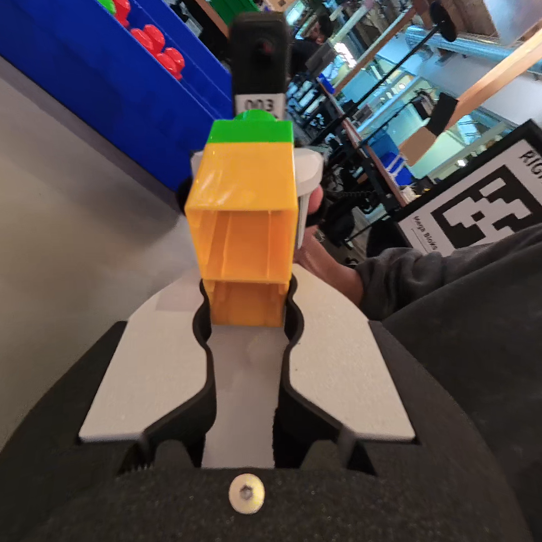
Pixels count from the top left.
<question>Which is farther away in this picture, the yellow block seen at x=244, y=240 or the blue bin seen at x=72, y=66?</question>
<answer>blue bin</answer>
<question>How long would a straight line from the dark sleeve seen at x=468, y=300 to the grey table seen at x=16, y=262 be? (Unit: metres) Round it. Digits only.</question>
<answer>0.45</answer>
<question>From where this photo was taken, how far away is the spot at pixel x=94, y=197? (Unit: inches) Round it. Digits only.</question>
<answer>10</answer>
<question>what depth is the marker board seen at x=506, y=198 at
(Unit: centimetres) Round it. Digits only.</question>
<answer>63</answer>
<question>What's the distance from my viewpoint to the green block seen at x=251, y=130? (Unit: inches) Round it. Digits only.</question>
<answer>5</answer>
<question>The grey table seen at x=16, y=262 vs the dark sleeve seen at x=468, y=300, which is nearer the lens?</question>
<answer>grey table</answer>
